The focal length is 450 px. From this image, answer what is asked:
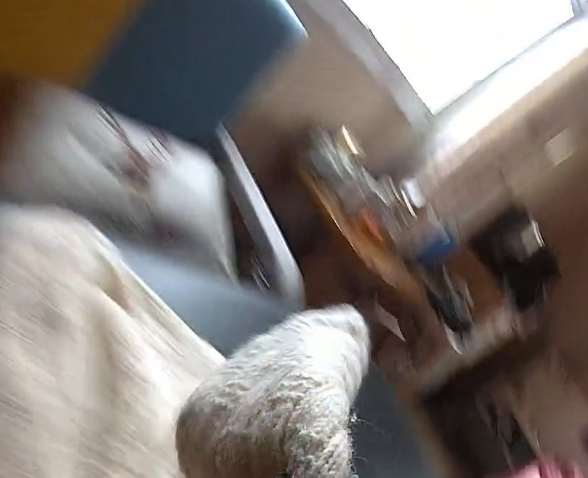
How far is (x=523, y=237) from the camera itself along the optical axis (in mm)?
2408

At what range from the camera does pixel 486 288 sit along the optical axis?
7.056 feet

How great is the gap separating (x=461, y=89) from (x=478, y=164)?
361mm

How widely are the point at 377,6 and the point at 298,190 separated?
2.377ft

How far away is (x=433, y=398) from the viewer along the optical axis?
269.5 centimetres

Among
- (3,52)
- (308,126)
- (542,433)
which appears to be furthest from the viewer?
(542,433)

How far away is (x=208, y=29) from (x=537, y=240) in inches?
89.50

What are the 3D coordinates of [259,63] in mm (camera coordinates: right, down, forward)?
(-81, -420, 1000)

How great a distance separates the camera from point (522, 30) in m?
1.572

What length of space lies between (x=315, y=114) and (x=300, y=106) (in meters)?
0.069

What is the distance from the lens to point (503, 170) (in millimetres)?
1705

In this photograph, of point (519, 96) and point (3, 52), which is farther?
point (519, 96)

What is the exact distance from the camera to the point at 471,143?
1597 millimetres

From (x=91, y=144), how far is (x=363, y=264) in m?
0.784

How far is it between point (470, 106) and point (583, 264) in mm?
1736

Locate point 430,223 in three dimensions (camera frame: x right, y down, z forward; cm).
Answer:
(51.3, -7.5, 166.8)

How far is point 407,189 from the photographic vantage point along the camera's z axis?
1.695 meters

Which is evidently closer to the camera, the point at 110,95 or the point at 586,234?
the point at 110,95

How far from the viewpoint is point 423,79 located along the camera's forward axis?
1.637 metres

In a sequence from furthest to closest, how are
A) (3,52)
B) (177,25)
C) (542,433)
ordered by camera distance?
(542,433) > (177,25) > (3,52)

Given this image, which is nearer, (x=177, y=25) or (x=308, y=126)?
(x=177, y=25)

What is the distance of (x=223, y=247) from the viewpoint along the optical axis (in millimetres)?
926

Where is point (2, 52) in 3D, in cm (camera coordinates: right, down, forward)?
(-53.3, -39.3, 66.6)
